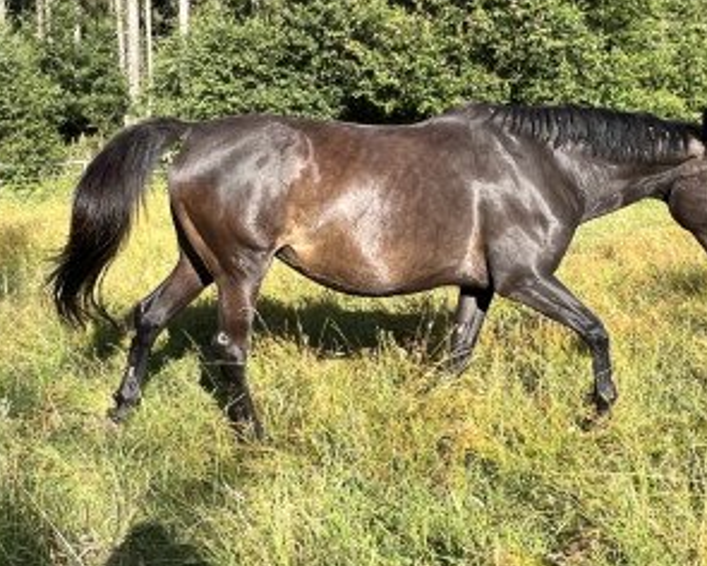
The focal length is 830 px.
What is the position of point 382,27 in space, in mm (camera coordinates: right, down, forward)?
(681, -6120, 19767)

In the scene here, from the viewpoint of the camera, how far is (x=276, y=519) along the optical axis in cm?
302

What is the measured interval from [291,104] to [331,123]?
16.7 meters

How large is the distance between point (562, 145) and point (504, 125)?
375 millimetres

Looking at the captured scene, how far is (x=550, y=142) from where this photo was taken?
5.07m

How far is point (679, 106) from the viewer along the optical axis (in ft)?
72.8

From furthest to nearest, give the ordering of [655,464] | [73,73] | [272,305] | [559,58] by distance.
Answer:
[73,73], [559,58], [272,305], [655,464]

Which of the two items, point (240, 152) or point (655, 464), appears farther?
point (240, 152)

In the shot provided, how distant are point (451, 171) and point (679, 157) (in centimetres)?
148

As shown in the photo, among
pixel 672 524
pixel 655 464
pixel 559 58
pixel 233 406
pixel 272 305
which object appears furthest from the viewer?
pixel 559 58

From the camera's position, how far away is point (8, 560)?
2.96 meters

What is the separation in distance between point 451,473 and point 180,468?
4.12 ft

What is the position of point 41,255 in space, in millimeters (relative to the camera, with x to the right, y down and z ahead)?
(-3776, -339, 9982)

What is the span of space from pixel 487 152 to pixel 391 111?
627 inches

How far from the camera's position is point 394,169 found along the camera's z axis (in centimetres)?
480

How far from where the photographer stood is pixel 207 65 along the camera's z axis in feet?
72.3

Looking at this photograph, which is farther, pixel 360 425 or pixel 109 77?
pixel 109 77

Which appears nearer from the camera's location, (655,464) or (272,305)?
(655,464)

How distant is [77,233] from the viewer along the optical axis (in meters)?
4.89

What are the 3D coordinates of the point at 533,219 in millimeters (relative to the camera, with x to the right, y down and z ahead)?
(1048, -374, 4859)

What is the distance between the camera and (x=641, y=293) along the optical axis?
24.1 feet

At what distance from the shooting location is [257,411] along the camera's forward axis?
4.56 m

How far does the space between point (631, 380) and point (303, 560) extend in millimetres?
2693
